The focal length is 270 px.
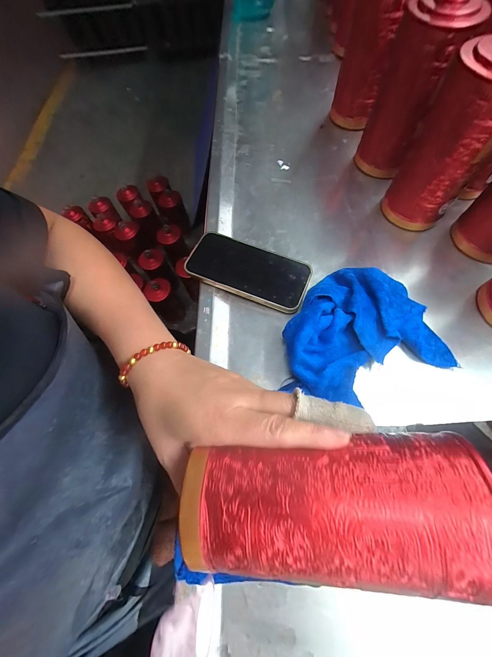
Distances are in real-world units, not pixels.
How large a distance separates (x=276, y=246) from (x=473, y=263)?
10.83 inches

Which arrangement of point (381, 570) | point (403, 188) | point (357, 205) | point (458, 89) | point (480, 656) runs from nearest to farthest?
point (381, 570)
point (480, 656)
point (458, 89)
point (403, 188)
point (357, 205)

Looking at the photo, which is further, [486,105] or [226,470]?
[486,105]

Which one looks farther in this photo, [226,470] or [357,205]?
[357,205]

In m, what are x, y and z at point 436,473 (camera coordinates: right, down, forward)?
(0.102, 0.078, 0.144)

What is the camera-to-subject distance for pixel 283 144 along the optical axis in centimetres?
48.6

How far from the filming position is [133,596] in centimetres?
27.0

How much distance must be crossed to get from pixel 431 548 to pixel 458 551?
0.011 meters

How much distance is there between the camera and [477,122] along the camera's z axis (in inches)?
10.73

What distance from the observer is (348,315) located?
11.64 inches

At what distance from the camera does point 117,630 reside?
0.881 feet

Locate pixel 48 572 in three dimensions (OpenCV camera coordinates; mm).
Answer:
(-102, 126, 139)

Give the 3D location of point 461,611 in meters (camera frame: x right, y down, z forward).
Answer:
(0.199, 0.261, 0.248)

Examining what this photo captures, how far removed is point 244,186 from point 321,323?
0.910 ft

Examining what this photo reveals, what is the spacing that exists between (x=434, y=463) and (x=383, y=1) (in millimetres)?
599

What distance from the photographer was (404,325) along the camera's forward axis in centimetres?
30.8

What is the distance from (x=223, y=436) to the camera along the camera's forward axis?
175 millimetres

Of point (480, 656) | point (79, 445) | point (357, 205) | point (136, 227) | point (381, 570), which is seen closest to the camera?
point (381, 570)

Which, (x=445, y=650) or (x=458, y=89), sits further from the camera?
(x=458, y=89)

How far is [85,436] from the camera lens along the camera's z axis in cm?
20.9

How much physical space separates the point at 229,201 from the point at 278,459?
0.378 meters

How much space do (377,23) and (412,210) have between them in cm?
36.4

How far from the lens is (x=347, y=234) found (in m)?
0.393
